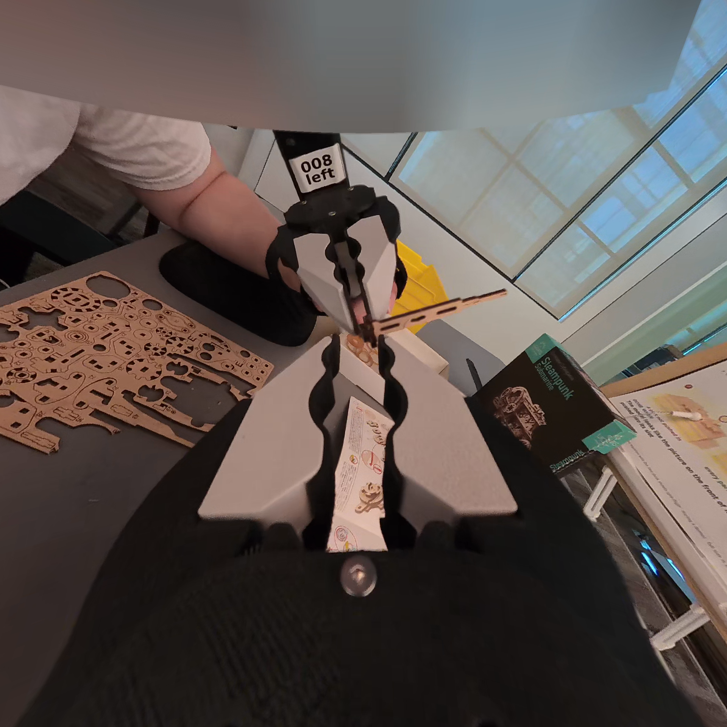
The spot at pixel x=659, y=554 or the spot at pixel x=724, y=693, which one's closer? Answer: spot at pixel x=724, y=693
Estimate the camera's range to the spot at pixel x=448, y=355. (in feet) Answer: 2.2
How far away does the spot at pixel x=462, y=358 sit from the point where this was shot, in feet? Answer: 2.3
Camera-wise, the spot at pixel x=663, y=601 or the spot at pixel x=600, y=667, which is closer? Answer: spot at pixel x=600, y=667
